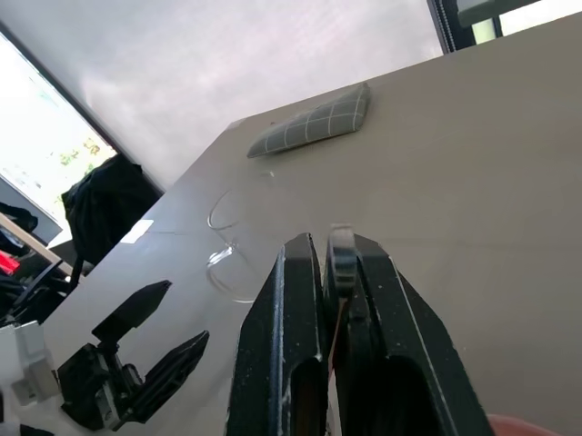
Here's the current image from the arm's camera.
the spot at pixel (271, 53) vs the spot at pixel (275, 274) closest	The spot at pixel (275, 274).
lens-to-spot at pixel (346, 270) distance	6.8 cm.
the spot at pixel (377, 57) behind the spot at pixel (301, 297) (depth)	76.0 cm.
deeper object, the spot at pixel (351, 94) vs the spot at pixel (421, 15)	The spot at pixel (421, 15).
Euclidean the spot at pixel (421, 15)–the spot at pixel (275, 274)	83.1 cm.
